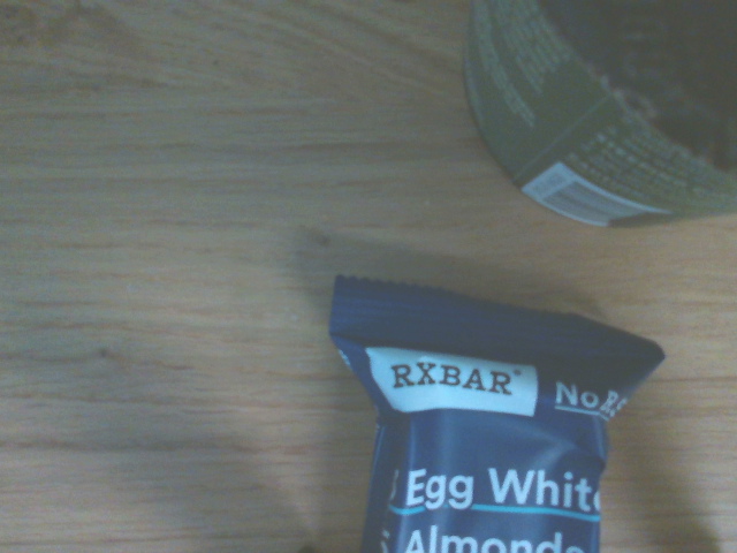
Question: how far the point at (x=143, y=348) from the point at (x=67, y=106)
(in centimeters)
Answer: 5 cm.

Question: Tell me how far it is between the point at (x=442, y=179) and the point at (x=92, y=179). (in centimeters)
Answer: 7 cm.

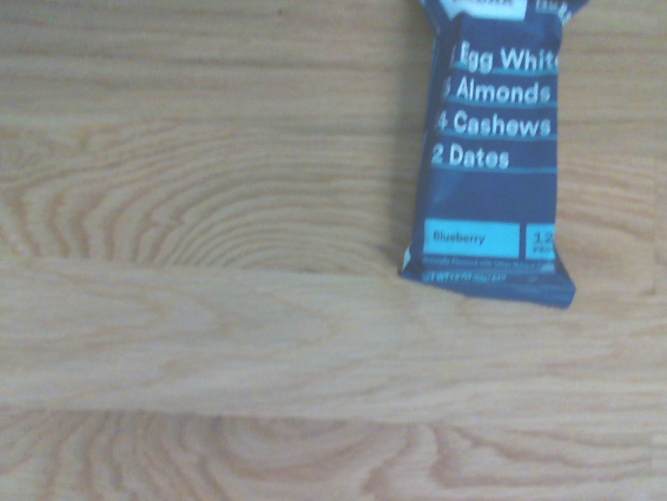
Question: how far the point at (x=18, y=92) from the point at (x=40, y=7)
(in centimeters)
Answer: 3 cm.

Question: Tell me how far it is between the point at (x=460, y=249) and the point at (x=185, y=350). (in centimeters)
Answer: 10 cm.

